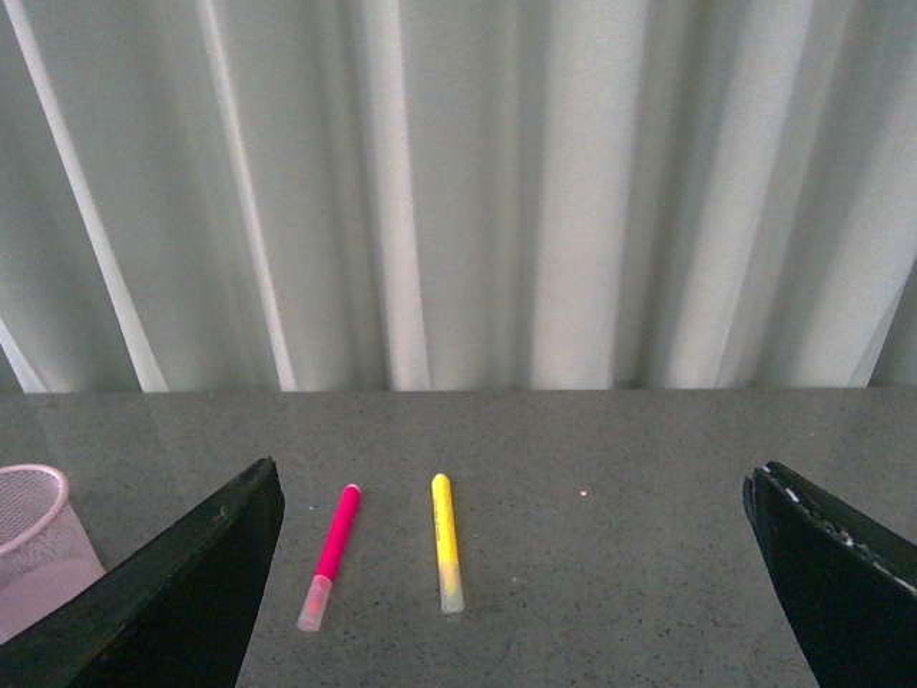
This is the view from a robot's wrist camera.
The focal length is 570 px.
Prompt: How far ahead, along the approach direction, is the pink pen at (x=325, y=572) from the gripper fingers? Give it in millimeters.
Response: 207mm

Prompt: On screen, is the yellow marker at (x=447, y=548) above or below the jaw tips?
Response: below

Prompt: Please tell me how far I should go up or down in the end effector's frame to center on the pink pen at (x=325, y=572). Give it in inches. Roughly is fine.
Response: down: 11in

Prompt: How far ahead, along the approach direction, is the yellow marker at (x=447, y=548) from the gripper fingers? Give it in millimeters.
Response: 230mm

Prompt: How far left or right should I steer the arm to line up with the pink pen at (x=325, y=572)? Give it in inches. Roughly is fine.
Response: left: 4in

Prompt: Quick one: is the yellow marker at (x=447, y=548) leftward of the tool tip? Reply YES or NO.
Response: YES

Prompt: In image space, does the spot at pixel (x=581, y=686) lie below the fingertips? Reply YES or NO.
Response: YES

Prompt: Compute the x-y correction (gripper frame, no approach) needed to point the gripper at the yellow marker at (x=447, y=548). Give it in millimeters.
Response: left: 18mm and down: 284mm

